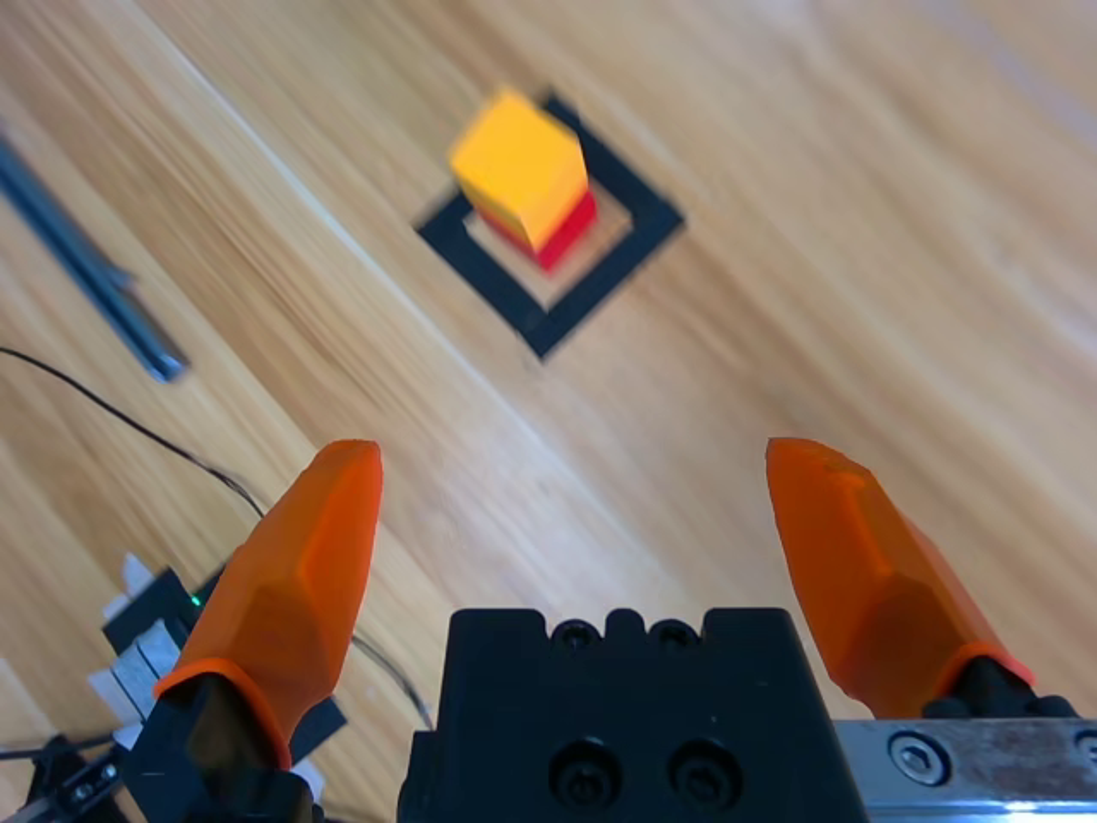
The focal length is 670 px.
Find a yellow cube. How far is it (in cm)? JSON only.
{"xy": [520, 170], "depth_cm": 27.2}
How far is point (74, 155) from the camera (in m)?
0.390
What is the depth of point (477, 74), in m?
0.355
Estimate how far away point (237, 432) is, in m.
0.367
